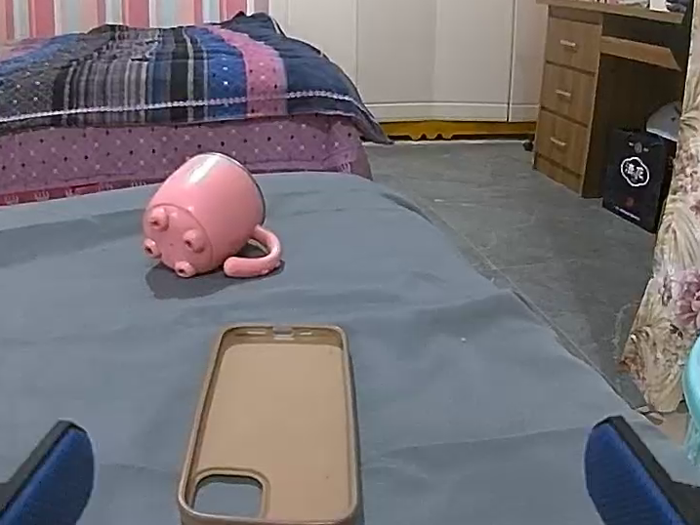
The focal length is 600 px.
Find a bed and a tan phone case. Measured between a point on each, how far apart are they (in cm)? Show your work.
Bed: at (20, 134), depth ≈ 118.0 cm
Tan phone case: at (269, 431), depth ≈ 27.8 cm
Difference across the image ≈ 74.0 cm
Depth difference = 118.0 − 27.8 = 90.2 cm
Total distance = √(difference across the image² + depth difference²) = √(74.0² + 90.2²) = 116.7 cm
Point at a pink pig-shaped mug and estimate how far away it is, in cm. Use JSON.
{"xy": [206, 231], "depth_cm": 40.9}
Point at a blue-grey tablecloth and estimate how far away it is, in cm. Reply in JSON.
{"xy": [20, 348], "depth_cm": 33.3}
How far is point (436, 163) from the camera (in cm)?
250.0
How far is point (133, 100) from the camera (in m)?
1.23
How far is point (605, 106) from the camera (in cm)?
201.8
